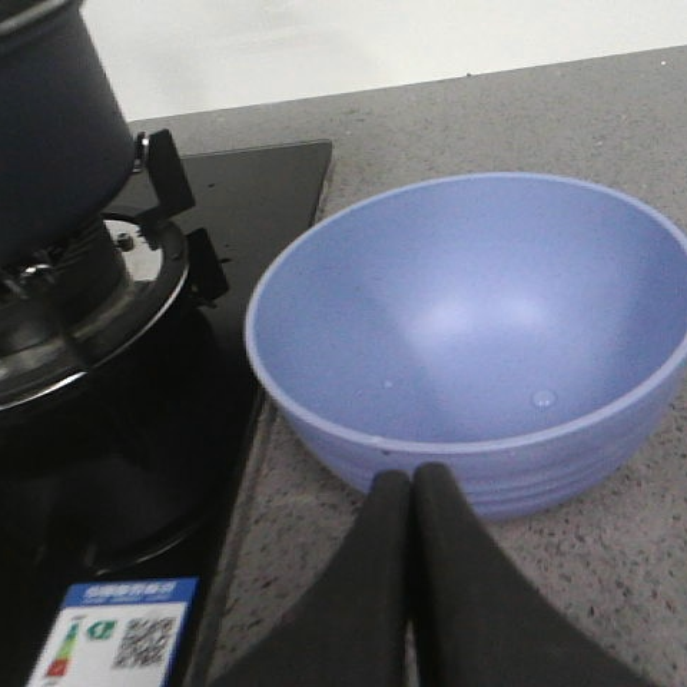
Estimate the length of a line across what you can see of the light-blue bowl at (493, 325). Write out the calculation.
Real size ~ 14.4 cm
Opposite edges: (257, 287), (679, 381)
Size in the image = sqrt((679 - 257)**2 + (381 - 287)**2) = 432 px
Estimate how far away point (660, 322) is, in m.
0.240
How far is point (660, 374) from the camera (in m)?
0.186
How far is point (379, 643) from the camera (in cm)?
6.7
